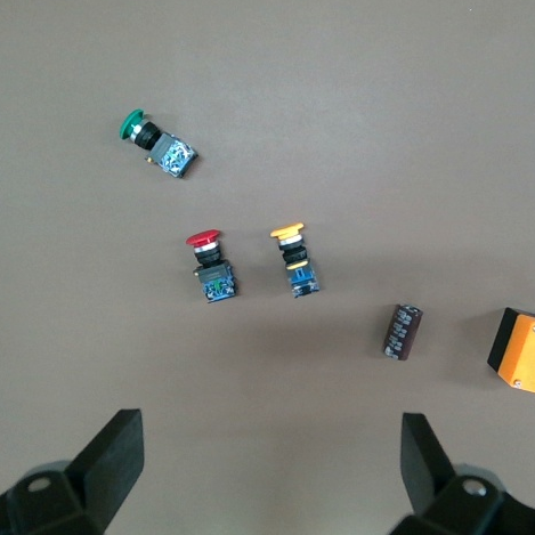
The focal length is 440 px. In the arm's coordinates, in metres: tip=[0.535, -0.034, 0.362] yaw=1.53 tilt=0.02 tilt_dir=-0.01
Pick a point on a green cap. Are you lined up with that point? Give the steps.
Green cap: at (134, 119)
Going straight down, the gripper lands at: (292, 275)
Error right in the picture: about -0.164 m
Error up in the picture: about 0.169 m
Picture right, in the arm's axes = (cos(yaw), sin(yaw)) = (cos(1.53), sin(1.53)) = (0.041, 0.999)
Picture up, in the arm's axes = (-sin(yaw), cos(yaw)) = (-0.999, 0.041)
Move = error right * picture right + error up * picture up = -0.164 * (0.041, 0.999) + 0.169 * (-0.999, 0.041) = (-0.176, -0.157) m
Target = tip + move = (0.535, -0.034) + (-0.176, -0.157) = (0.359, -0.191) m
Distance to move = sqrt((-0.176)^2 + (-0.157)^2) = 0.236 m
Lined up (within 0.02 m)? 0.236 >= 0.02, so no
